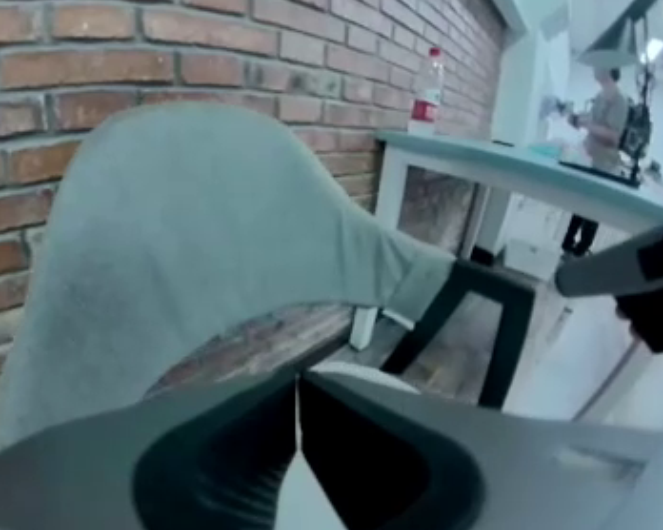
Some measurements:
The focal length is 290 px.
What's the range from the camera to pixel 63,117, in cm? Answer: 23.4
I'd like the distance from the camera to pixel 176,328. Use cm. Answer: 26.6
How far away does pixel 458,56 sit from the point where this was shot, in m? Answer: 0.894
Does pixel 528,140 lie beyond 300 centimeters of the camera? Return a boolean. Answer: False
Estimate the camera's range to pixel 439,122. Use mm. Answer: 948
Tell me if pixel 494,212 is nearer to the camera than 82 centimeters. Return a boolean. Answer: False
